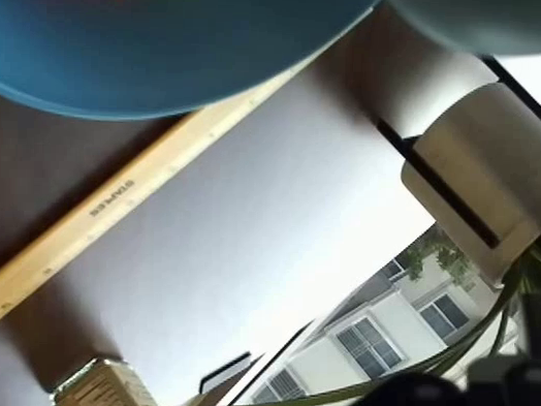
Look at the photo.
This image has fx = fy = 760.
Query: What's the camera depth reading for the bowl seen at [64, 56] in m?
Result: 0.224
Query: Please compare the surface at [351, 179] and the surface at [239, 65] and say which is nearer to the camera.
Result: surface at [239, 65]
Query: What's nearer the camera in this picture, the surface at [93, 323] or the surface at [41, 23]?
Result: surface at [41, 23]
